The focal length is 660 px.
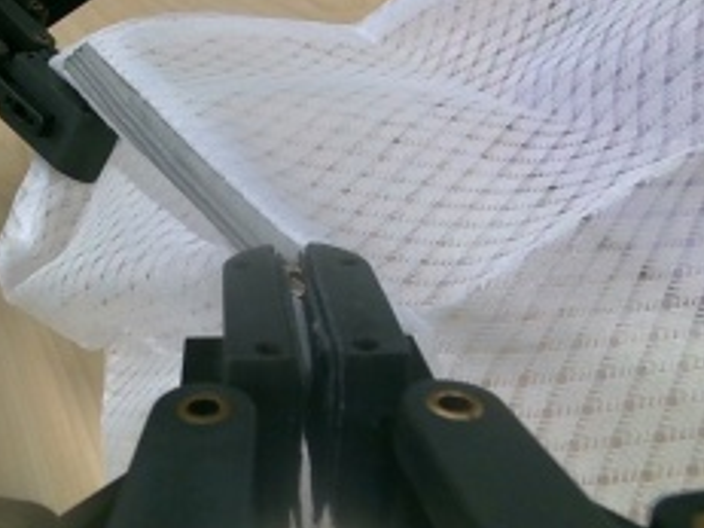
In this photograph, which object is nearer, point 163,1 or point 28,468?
point 28,468

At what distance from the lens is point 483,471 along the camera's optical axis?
61 millimetres

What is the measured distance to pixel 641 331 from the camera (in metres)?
0.166

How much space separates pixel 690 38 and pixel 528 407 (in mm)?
108

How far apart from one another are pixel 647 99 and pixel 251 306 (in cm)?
15.5

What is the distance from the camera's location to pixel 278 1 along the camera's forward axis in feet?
1.134

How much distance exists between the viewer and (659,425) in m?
0.154

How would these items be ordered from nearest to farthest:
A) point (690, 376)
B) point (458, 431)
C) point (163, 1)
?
point (458, 431) → point (690, 376) → point (163, 1)

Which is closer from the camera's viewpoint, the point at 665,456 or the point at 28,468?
the point at 665,456

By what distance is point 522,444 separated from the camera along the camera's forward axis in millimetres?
66

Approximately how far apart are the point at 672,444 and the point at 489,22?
147mm

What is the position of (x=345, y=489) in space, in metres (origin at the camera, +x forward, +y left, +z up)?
(0.080, 0.001, -0.027)

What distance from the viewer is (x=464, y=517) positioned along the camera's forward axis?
0.185 ft

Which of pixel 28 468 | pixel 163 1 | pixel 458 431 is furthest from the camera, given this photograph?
pixel 163 1

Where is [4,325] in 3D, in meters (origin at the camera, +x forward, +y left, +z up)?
(0.248, 0.140, -0.025)

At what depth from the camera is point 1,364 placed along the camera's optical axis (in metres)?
0.235

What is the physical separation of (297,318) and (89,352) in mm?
160

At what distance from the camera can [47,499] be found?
7.55 inches

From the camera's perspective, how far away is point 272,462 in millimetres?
76

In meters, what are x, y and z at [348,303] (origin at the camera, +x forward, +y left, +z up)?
(0.087, 0.001, -0.005)

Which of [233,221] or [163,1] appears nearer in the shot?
[233,221]
